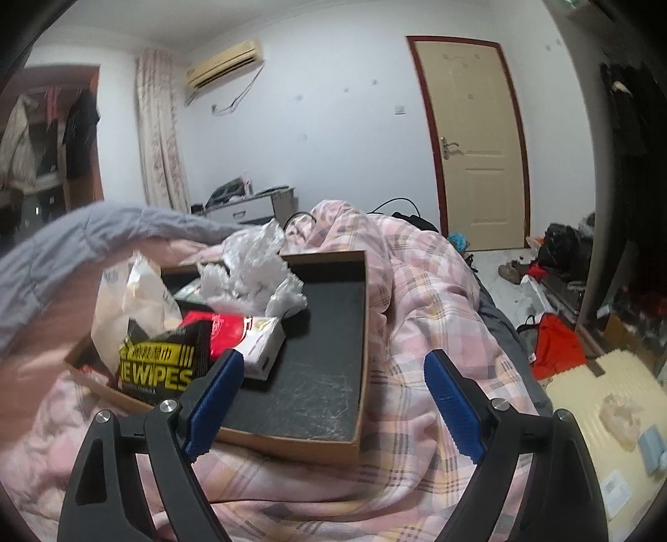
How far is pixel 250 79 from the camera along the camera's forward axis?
1.654 meters

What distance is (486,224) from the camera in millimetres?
1833

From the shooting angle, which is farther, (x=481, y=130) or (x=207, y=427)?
(x=481, y=130)

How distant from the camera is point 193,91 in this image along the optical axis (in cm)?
170.3

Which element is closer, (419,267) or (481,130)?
(419,267)

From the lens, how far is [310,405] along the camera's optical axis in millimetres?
158

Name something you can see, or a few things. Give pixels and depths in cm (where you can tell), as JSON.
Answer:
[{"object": "grey quilt", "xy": [54, 259]}, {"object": "curtain", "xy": [161, 129], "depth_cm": 140.3}, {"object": "door", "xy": [475, 142], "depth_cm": 157.2}, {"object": "shallow cardboard box", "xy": [354, 440], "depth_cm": 10.4}, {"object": "clear bag", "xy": [125, 309]}, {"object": "pink plaid quilt", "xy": [421, 300], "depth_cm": 30.1}]

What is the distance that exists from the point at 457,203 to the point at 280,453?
2138 mm

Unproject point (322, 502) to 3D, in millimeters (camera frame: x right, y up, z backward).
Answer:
(-5, -122, -106)

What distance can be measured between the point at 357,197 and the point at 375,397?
1.976 meters

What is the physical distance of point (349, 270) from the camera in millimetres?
296

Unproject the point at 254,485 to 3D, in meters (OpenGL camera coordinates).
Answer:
(-0.042, -0.110, -0.106)

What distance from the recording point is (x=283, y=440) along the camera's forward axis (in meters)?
0.109

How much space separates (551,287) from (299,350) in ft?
3.838

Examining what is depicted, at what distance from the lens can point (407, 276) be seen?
15.04 inches

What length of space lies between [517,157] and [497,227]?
2.154 ft

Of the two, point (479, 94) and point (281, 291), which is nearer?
point (281, 291)

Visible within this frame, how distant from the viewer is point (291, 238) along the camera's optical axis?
57.7cm
